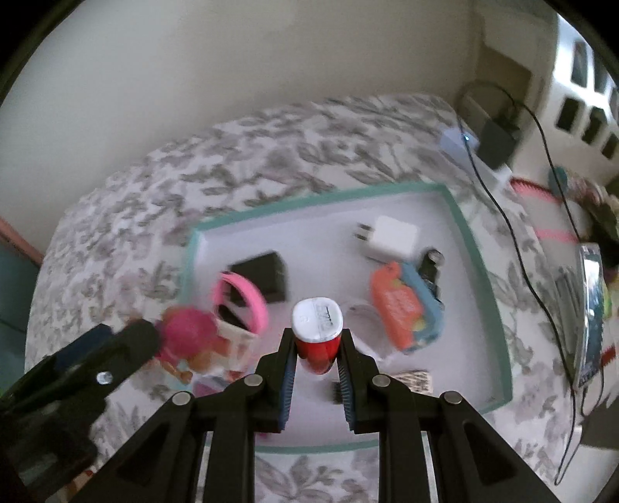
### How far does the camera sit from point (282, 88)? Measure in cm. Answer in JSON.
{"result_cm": 39.0}

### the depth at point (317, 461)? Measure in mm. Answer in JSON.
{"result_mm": 160}

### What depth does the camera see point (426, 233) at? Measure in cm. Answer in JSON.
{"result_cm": 23.0}

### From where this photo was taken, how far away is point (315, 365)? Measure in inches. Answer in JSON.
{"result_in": 4.2}

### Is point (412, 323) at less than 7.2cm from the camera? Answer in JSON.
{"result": false}

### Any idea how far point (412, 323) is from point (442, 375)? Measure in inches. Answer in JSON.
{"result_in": 2.9}

